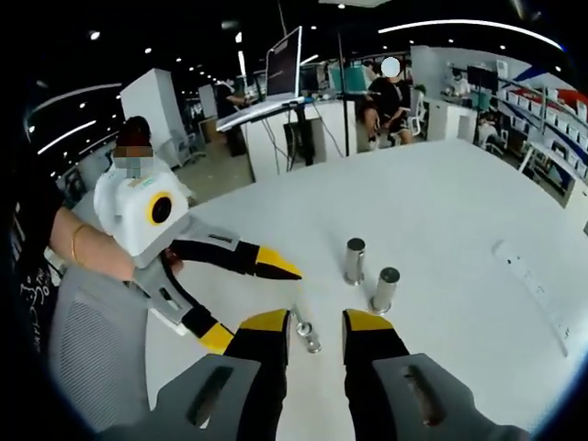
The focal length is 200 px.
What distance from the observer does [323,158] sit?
207.0 centimetres

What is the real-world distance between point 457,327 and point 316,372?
17.1cm

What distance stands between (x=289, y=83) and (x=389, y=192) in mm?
438

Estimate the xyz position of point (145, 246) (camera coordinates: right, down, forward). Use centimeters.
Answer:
(-12.6, 1.8, 11.3)

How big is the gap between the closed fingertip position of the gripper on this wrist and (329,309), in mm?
98

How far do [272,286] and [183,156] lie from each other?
401.5 centimetres

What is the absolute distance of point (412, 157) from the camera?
494mm

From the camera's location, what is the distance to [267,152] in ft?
6.039

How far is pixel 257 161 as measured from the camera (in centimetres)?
187.3

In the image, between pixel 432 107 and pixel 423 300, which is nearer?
pixel 423 300

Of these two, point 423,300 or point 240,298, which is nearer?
point 423,300

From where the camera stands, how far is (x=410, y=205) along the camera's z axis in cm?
33.2

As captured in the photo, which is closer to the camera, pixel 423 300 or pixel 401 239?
pixel 423 300

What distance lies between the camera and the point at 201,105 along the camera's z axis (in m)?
3.354

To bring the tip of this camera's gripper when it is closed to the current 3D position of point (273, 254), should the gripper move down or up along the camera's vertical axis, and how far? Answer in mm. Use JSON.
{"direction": "up", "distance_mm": 32}

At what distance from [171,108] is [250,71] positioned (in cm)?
201.8

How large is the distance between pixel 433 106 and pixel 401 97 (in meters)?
1.365

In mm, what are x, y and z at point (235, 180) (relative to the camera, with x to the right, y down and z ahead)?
(-891, -547, 2295)

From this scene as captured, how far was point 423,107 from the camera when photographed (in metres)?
2.466

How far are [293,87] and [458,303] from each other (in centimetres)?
62.0

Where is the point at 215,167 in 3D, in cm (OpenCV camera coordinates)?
(-151.1, -93.4, 288.4)

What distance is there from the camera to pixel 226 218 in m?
0.385

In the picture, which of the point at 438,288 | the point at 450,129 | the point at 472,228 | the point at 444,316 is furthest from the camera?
the point at 450,129

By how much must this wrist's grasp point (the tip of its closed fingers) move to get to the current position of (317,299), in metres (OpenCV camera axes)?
(0.009, 0.030, 0.099)

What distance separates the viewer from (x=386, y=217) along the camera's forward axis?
31.7 cm

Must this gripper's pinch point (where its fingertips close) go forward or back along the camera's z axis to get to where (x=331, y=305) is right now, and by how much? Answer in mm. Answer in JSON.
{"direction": "forward", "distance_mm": 90}

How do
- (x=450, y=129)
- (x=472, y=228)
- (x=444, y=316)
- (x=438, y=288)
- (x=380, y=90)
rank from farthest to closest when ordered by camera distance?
(x=450, y=129)
(x=380, y=90)
(x=472, y=228)
(x=438, y=288)
(x=444, y=316)
